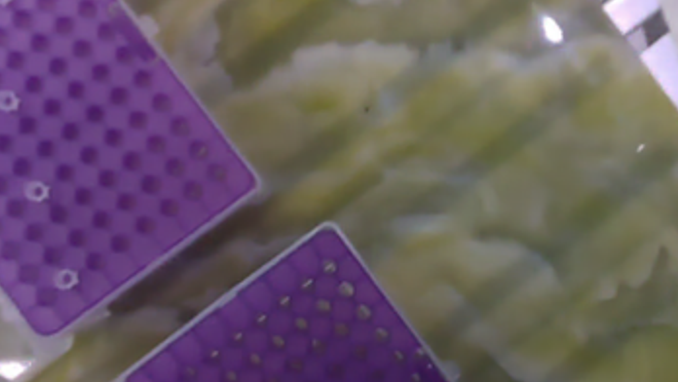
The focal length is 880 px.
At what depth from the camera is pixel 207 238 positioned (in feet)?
1.050

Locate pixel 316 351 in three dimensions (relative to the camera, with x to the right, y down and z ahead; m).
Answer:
(-0.007, 0.049, 0.268)

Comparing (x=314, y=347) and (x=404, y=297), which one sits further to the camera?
(x=404, y=297)

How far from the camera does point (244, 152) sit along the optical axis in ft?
1.057

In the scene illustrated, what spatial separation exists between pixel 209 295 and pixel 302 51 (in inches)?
3.68

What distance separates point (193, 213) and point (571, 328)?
5.54 inches

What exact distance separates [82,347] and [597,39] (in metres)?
0.215

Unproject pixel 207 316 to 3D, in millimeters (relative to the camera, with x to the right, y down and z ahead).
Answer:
(-39, 38, 270)

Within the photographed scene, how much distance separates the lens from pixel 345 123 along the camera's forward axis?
0.321 metres

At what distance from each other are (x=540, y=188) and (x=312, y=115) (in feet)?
0.286

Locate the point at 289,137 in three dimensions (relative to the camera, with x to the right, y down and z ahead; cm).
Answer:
(-1.8, -1.9, 32.2)

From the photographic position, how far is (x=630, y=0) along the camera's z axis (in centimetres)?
32.0

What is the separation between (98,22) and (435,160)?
12.1 centimetres

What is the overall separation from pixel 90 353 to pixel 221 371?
7.2 centimetres

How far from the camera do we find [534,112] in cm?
31.8

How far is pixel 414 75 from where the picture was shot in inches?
12.63

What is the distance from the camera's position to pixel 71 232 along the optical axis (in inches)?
10.88

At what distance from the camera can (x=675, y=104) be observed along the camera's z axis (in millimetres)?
317

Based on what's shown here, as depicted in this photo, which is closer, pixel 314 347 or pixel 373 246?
pixel 314 347

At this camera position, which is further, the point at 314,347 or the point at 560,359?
the point at 560,359

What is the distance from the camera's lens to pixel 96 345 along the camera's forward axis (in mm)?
319
